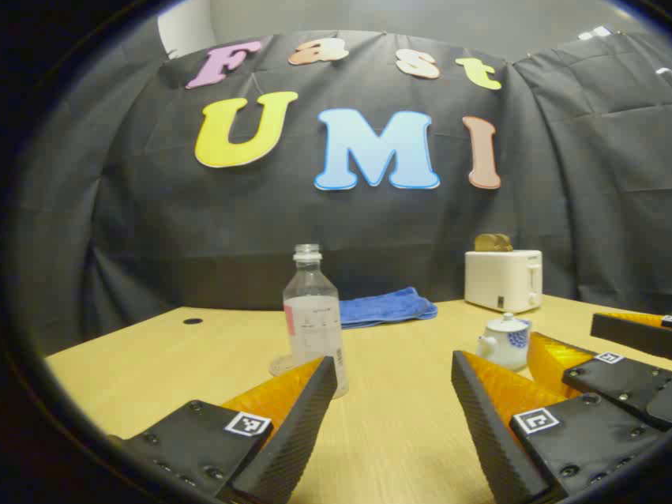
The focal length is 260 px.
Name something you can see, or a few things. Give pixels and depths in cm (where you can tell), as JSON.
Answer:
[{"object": "wooden table", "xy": [394, 434], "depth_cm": 18.1}, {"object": "folded blue towel", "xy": [388, 305], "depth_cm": 63.6}, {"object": "clear plastic water bottle", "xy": [313, 316]}, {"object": "white toaster", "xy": [504, 279], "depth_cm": 50.7}, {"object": "white teapot", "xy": [506, 340], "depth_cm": 25.4}]

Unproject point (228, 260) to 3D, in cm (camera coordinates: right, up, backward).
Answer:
(-33.5, -3.0, -73.1)

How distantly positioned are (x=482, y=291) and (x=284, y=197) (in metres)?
0.65

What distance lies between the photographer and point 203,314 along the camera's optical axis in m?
0.68

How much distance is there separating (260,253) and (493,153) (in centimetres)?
91.0

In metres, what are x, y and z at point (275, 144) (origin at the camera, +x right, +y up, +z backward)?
(-0.210, 0.388, -0.735)

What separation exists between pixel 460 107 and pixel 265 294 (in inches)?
40.57

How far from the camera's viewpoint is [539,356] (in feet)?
0.35

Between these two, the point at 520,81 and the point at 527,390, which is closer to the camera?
the point at 527,390

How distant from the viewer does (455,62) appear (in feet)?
2.47

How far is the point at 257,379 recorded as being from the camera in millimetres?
317

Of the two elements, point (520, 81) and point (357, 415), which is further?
point (520, 81)

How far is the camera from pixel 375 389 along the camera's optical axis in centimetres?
27.8

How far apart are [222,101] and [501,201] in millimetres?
1141

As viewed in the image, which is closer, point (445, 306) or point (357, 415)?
point (357, 415)

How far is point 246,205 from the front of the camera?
0.73 meters

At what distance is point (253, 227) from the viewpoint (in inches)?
28.77

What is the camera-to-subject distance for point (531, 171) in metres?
0.72
